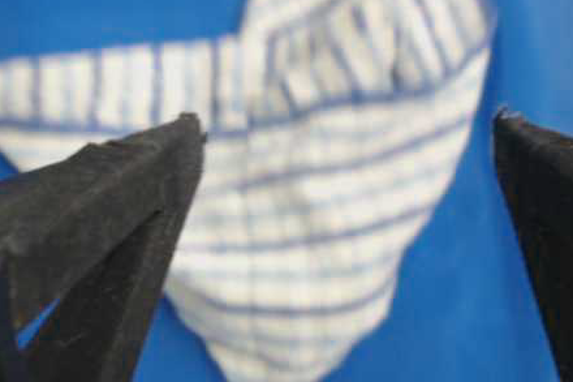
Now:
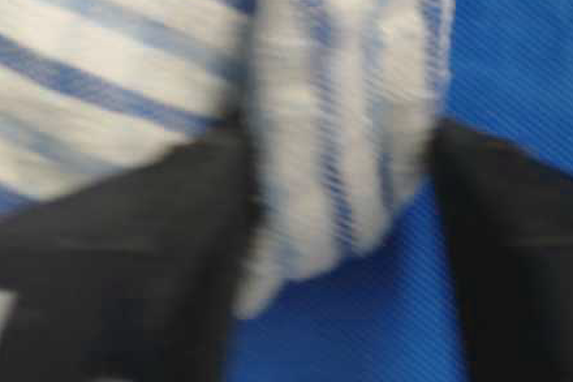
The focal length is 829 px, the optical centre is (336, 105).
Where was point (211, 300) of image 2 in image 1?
on the gripper
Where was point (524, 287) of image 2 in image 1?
on the gripper
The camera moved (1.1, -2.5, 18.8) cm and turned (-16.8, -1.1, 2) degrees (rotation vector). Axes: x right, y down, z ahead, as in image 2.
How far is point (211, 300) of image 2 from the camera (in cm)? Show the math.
Match in image 1: it moves with the camera, so can't triangulate
Depth by eye ≈ 13.0 cm
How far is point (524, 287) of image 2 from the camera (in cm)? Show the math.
Match in image 1: it moves with the camera, so can't triangulate
Depth by eye ≈ 9.6 cm
